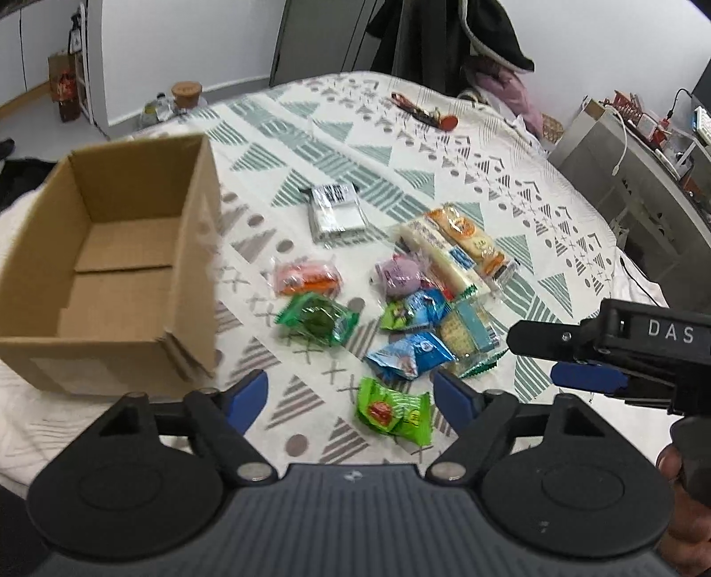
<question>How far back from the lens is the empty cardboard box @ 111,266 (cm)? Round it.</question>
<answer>The camera is 25 cm from the empty cardboard box @ 111,266.</answer>
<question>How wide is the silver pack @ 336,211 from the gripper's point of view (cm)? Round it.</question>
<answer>Roughly 6 cm.</answer>
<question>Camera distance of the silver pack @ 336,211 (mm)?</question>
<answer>That's 336 mm.</answer>
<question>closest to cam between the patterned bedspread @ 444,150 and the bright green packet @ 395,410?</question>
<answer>The bright green packet is nearer.</answer>
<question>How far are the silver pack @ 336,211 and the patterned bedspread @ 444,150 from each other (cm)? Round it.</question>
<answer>I'd say 30 cm.</answer>
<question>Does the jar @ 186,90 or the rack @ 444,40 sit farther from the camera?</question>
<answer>The jar is deeper.</answer>
